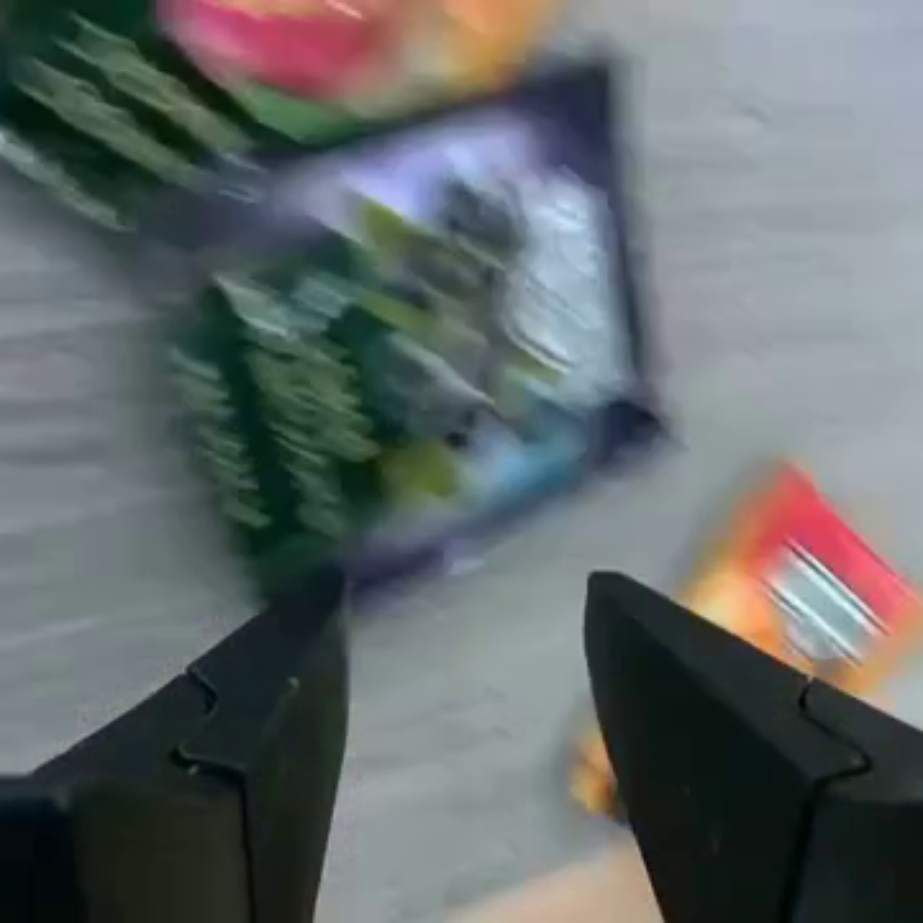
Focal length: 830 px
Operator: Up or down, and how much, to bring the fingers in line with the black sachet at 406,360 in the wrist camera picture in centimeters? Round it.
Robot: up: 3 cm
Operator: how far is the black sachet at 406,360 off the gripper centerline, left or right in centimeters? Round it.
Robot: left: 1 cm
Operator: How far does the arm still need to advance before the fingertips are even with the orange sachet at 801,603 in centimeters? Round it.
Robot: about 6 cm
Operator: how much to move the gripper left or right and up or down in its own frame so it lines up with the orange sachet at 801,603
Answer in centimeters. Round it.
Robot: right: 7 cm, then down: 3 cm
